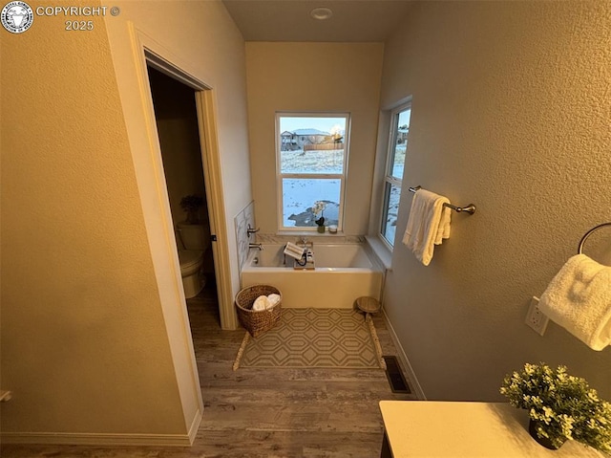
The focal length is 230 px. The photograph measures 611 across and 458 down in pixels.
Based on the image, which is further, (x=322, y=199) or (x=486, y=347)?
(x=322, y=199)

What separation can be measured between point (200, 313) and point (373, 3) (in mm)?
3033

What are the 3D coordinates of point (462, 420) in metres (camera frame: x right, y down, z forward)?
(0.44, 0.54, 0.66)

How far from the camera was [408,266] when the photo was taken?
1816 mm

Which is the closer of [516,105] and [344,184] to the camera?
[516,105]

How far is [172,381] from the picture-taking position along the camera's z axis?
3.81ft

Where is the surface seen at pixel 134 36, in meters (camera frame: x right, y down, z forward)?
(-0.59, -0.66, 0.80)

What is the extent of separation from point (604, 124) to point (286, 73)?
2583 mm

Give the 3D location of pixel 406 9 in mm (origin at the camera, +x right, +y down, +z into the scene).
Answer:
(771, -1682, 1792)

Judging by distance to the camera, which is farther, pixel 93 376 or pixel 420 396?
pixel 420 396

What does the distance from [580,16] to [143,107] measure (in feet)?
4.73

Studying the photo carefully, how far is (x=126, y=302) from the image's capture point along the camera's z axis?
3.31 ft

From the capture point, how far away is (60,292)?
0.98m

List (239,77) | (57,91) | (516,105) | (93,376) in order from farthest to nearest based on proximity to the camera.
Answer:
1. (239,77)
2. (93,376)
3. (516,105)
4. (57,91)

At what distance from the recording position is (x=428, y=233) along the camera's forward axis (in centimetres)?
132

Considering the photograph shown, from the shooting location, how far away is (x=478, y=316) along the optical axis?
1.07 m

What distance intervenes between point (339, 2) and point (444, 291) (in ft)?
6.98

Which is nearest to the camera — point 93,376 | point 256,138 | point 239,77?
point 93,376

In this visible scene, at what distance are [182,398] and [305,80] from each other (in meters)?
2.92

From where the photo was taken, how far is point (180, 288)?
1.18 meters

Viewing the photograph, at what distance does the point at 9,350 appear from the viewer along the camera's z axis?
108cm

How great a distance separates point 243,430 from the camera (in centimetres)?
138

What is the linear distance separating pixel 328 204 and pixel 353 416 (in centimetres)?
223
